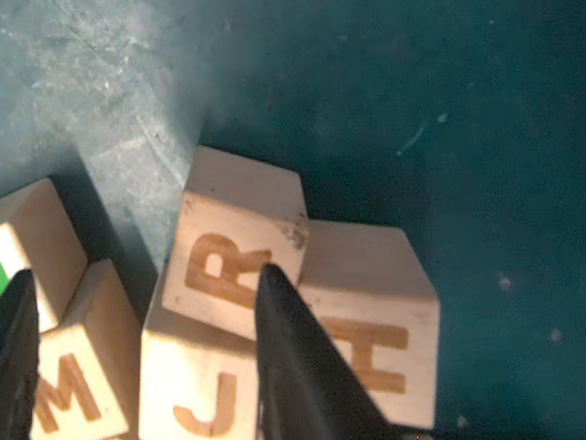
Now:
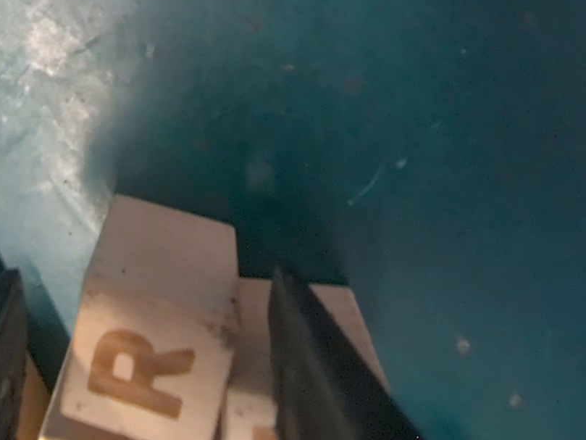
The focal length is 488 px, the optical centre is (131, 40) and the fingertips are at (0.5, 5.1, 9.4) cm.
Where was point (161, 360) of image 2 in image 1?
[244, 259]
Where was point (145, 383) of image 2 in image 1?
[232, 280]
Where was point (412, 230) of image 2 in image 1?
[453, 177]
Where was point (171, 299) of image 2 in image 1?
[252, 209]
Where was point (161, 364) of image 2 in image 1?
[245, 263]
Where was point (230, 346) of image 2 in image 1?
[301, 246]
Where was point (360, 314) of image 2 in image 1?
[410, 249]
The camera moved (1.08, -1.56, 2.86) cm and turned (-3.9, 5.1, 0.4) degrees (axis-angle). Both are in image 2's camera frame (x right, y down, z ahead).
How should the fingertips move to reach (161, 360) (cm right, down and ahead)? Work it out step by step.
In image 1: (244, 259)
Lens distortion: small
With the camera's turn undone = (244, 259) rotated by (3.9, -5.1, -0.4) degrees = (198, 216)
Disparity in y = 216 − 360 = -144 px
Pixels from centre = 216 − 40 = 176 px
Depth = (focal length × move down − pixels from centre × move ahead) ÷ disparity = (488 × (-1.56) − 176 × 2.86) ÷ (-144) = (-761.28 − 503.36) ÷ (-144) = -1264.64 ÷ (-144) = 8.8 cm
Right of the camera ≈ 0.5 cm
Down from the camera ≈ 5.4 cm
Offset = (right, down, depth) − fingertips = (0.5, 5.4, 8.8) − (0.5, 5.1, 9.4) = (0.0, 0.3, -0.6) cm
Between the fingers? yes
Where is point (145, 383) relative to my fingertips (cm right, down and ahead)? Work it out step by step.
In image 1: (232, 280)
Lens distortion: small
With the camera's turn undone = (232, 280) rotated by (3.9, -5.1, -0.4) degrees = (187, 236)
Disparity in y = 236 − 383 = -147 px
Pixels from centre = 236 − 40 = 196 px
Depth = (focal length × move down − pixels from centre × move ahead) ÷ disparity = (488 × (-1.56) − 196 × 2.86) ÷ (-147) = (-761.28 − 560.56) ÷ (-147) = -1321.84 ÷ (-147) = 9.0 cm
Right of the camera ≈ 0.3 cm
Down from the camera ≈ 5.9 cm
Offset = (right, down, depth) − fingertips = (0.3, 5.9, 9.0) − (0.5, 5.1, 9.4) = (-0.2, 0.8, -0.4) cm
Between the fingers? yes
